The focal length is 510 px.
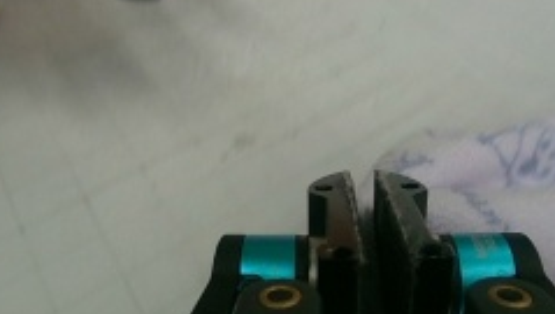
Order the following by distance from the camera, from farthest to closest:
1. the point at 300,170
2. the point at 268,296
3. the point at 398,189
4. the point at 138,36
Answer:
the point at 138,36, the point at 300,170, the point at 398,189, the point at 268,296

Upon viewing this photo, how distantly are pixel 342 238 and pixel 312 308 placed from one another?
0.064 ft

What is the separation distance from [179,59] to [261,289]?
170 millimetres

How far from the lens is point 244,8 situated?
24.3cm

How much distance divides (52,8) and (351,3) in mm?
144

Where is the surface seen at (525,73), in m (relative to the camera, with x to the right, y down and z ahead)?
(0.102, -0.034, 0.204)

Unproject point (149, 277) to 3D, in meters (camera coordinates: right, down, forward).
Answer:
(-0.042, 0.040, 0.165)

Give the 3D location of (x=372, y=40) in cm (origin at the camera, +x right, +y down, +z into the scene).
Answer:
(4.2, -5.0, 22.3)

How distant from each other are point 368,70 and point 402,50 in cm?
2.0

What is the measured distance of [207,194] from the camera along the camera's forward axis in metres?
0.18

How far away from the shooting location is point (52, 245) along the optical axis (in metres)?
0.18

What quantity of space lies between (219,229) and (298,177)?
3.4cm

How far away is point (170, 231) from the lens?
0.573 ft

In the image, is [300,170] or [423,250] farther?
[300,170]

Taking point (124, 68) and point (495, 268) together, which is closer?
point (495, 268)

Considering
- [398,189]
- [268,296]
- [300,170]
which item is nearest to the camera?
[268,296]

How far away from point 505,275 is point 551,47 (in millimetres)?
168

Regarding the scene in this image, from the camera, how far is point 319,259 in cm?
7.9

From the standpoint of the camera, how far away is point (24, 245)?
0.18 m

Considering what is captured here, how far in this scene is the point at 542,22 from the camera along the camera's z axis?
8.71 inches

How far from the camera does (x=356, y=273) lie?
0.08m

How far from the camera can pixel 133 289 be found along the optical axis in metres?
0.16

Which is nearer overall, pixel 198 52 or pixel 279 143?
pixel 279 143
